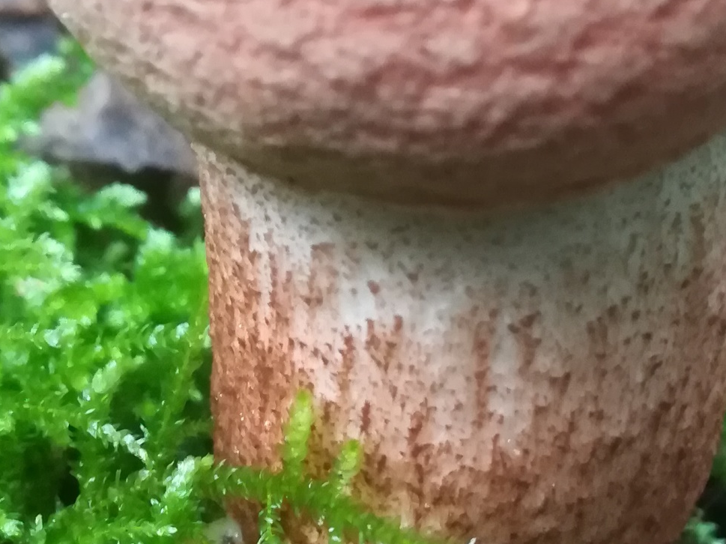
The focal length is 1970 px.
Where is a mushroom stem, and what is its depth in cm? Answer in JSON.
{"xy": [492, 381], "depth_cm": 15.1}
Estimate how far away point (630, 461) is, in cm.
15.9
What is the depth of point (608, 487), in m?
0.159
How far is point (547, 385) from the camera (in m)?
0.151
